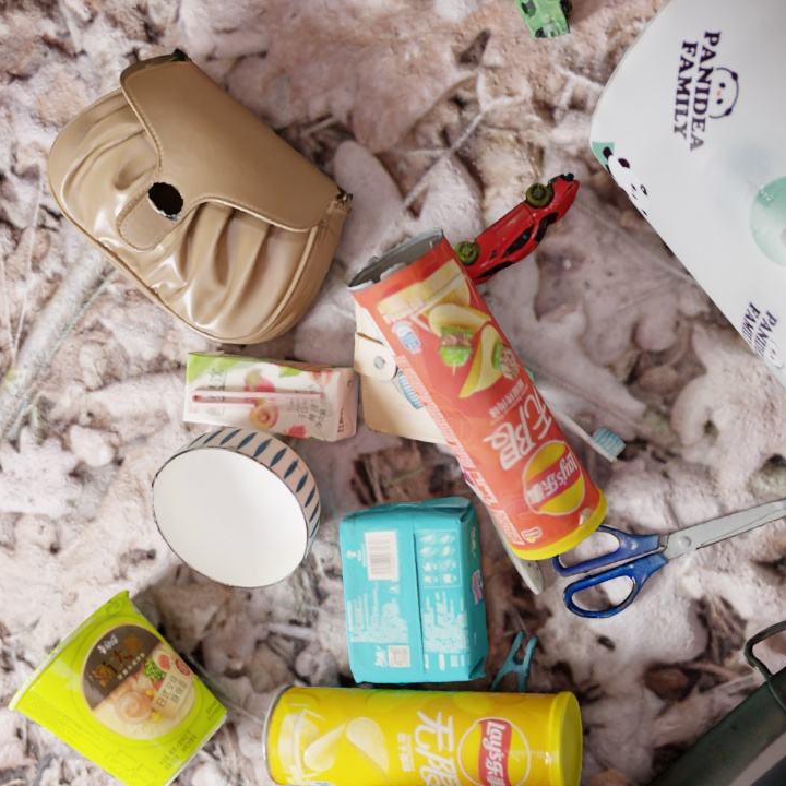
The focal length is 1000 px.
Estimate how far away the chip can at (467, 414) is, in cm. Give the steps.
Edges: (387, 251), (571, 550)
Real size parallel to the image plane ≈ 22.4 cm
Size in the image = √((571 − 387)² + (550 − 251)²) = 351 px
Distance = focal length × real size ÷ size in the image = 1000 × 22.4 ÷ 351 = 63.8 cm
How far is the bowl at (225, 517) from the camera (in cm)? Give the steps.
Edges: (152, 508), (320, 508)
Real size parallel to the image plane ≈ 11.9 cm
Size in the image = 320 − 152 = 168 px
Distance = focal length × real size ÷ size in the image = 1000 × 11.9 ÷ 168 = 70.8 cm
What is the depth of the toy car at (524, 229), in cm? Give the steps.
Edges: (466, 271), (579, 182)
Real size parallel to the image plane ≈ 9.7 cm
Size in the image = √((579 − 466)² + (271 − 182)²) = 144 px
Distance = focal length × real size ÷ size in the image = 1000 × 9.7 ÷ 144 = 67.4 cm
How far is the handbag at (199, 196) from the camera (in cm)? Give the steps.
Edges: (78, 113), (309, 309)
Real size parallel to the image plane ≈ 21.2 cm
Size in the image = √((309 − 78)² + (309 − 113)²) = 303 px
Distance = focal length × real size ÷ size in the image = 1000 × 21.2 ÷ 303 = 70.0 cm
